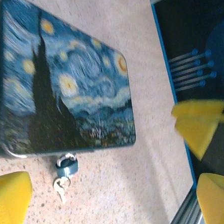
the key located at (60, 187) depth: 23.7 centimetres
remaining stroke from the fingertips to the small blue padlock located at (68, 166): 9.6 centimetres
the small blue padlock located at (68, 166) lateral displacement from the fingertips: 5.0 centimetres to the left
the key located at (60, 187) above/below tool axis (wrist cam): 11.7 centimetres down
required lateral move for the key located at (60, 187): Left
